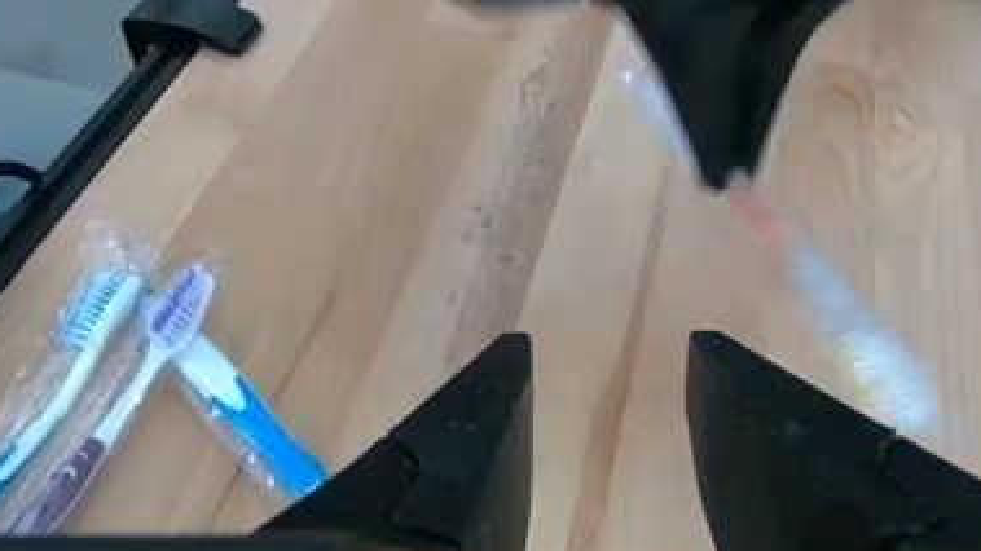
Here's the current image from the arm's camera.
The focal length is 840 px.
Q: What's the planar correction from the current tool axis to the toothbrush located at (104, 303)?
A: It's 15.6 centimetres to the left and 7.2 centimetres down in the gripper's frame.
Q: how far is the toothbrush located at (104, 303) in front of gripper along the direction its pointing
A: 16.2 centimetres.
